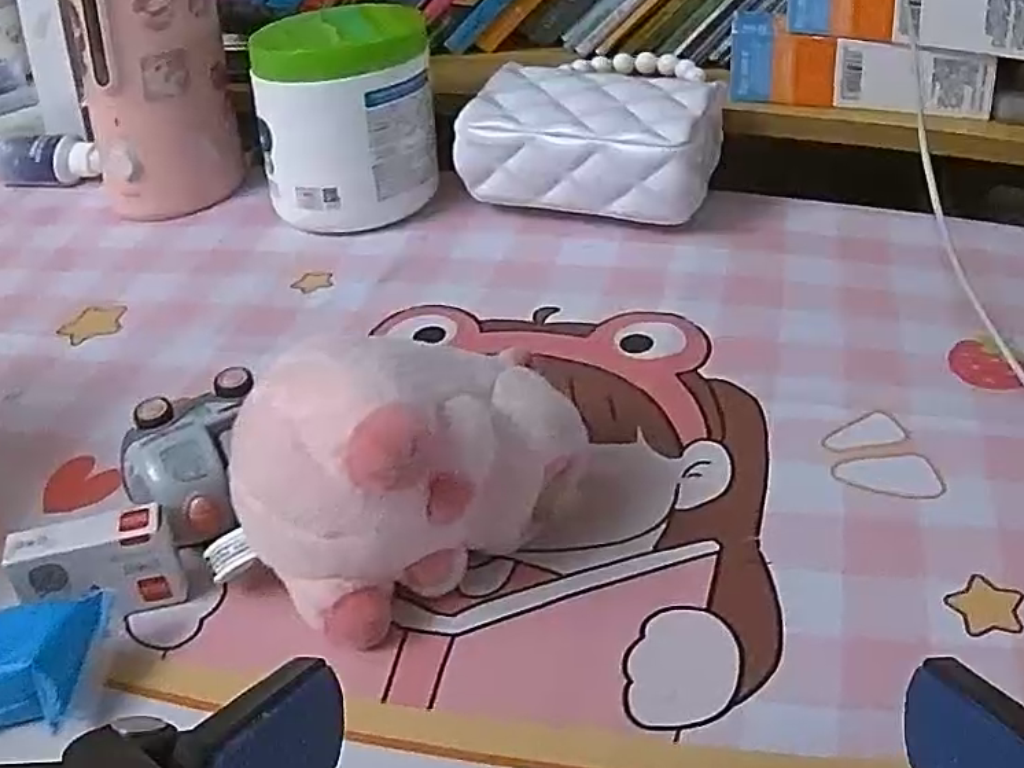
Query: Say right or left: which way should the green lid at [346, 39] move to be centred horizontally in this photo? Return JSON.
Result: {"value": "right"}
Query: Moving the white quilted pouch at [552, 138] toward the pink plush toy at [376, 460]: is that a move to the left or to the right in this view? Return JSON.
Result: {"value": "left"}
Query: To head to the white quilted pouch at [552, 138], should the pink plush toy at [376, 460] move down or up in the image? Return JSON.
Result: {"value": "up"}
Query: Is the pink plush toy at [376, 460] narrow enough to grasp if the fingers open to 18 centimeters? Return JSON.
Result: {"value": true}
